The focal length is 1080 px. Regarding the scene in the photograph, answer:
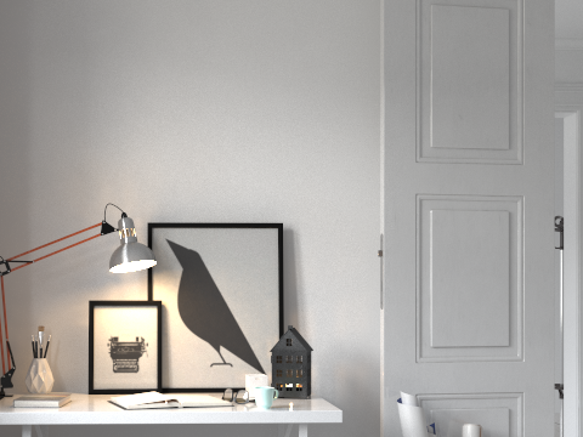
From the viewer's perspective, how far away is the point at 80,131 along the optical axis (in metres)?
3.91

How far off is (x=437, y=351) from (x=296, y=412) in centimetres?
83

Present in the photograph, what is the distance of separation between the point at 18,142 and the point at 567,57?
4546mm

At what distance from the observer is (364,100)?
13.3 feet

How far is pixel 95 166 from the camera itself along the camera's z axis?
391 cm

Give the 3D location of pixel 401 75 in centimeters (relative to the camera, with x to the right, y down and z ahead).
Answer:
(39, -51, 393)

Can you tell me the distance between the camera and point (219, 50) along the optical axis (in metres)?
4.00

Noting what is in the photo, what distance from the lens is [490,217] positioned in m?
4.00

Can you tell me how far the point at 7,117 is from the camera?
3883 millimetres

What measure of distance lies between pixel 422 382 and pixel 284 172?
2.99ft

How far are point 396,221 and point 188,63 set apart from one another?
3.13ft

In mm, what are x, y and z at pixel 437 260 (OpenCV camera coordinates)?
(523, 153, 3929)

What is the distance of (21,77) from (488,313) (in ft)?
6.26

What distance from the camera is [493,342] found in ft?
13.0

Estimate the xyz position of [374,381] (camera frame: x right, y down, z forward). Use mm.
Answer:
(307, 605, 3998)

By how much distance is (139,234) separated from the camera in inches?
154

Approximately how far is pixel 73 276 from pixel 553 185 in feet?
5.88

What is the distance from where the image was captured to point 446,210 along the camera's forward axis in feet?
13.0
